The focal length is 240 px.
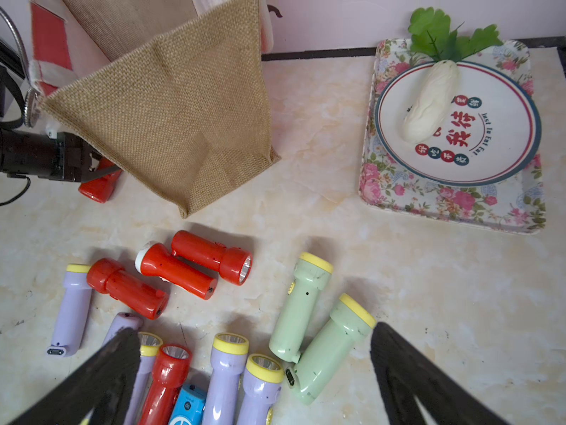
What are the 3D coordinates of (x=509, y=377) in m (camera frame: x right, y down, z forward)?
(0.250, 0.171, 0.305)

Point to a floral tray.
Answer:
(449, 211)

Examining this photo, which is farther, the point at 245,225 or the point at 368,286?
the point at 245,225

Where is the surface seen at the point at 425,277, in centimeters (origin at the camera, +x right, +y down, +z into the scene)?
(18.4, 7.8, 34.0)

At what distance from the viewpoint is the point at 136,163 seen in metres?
0.254

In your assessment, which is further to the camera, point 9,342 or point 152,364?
point 9,342

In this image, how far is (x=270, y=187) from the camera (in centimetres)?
39.2

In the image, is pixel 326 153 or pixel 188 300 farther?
pixel 326 153

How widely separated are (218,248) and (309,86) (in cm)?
32.1

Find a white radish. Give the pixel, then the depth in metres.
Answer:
(431, 107), 0.349 metres

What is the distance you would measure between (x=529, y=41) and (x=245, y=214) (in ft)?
1.910

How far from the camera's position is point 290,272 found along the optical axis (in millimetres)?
352

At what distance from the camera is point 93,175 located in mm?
354

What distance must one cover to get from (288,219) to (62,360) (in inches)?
15.92

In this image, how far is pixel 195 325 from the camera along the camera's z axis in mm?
339

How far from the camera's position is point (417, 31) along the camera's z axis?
0.414 metres

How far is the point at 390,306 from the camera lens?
333mm

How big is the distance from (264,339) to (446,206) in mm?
307

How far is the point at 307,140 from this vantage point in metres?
0.413
